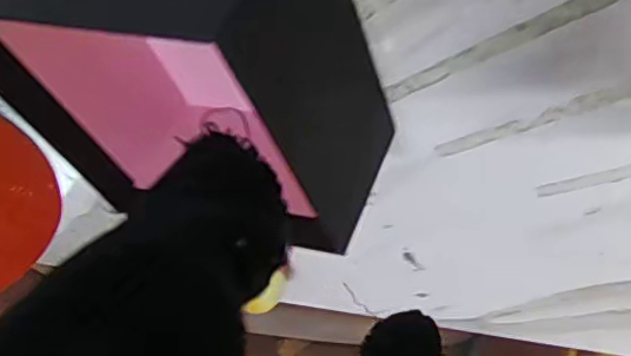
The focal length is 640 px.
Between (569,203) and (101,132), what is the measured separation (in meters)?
0.23

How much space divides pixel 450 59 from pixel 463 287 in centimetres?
22.6

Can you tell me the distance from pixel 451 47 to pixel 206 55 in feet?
0.43

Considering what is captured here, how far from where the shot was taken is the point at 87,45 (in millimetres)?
317

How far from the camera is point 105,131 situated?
33.4 cm

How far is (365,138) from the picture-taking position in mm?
295

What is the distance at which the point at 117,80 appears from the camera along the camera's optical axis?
1.099 feet

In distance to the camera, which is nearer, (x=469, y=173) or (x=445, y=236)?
(x=469, y=173)

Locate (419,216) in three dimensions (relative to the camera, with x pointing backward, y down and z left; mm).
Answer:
(-389, 23, -65)

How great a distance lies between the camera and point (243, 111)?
0.37 metres

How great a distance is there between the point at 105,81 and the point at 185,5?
0.13 m

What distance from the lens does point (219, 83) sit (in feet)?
1.16

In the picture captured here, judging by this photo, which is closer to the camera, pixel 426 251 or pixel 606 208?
pixel 606 208

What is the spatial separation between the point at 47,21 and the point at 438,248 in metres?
0.26

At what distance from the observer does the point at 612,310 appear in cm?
39.2

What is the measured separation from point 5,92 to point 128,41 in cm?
6.8

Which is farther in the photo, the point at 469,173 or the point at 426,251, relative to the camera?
the point at 426,251

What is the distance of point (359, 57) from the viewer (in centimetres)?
27.8

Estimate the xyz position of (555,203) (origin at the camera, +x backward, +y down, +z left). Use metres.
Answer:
(-0.322, 0.013, -0.126)

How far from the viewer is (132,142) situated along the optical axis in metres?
0.35

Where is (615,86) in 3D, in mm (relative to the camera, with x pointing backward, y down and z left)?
(-243, -37, -120)
